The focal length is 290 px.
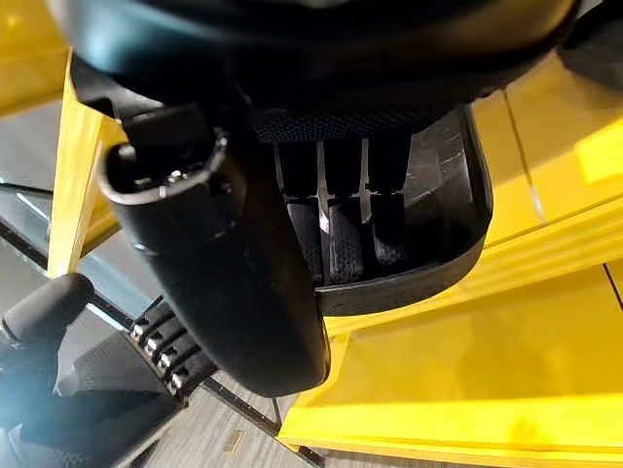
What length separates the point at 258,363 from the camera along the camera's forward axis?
7.9cm

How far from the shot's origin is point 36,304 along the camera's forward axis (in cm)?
15.4

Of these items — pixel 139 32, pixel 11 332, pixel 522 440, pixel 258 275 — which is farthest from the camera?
pixel 522 440

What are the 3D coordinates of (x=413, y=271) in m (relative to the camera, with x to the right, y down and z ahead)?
(0.033, 0.009, 0.093)

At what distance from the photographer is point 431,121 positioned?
0.220ft

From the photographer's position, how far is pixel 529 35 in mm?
47

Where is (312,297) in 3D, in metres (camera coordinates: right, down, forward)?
(0.001, 0.015, 0.079)

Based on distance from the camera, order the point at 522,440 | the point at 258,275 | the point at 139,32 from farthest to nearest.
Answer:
the point at 522,440, the point at 258,275, the point at 139,32

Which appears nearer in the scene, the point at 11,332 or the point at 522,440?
the point at 11,332

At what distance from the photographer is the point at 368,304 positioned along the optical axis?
0.319 feet

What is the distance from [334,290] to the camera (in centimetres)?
9.1

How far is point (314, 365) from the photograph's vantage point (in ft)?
0.280

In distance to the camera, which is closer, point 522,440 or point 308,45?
point 308,45

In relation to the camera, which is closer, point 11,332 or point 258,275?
point 258,275

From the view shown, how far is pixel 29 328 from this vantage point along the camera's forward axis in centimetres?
15.1

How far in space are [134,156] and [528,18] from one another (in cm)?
7.2

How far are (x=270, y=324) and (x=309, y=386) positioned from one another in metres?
0.031

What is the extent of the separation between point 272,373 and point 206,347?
0.020 m

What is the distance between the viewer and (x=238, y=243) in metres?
0.061

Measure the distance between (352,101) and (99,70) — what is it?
4.5 centimetres

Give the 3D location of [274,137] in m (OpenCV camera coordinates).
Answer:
(-0.009, -0.024, 0.068)
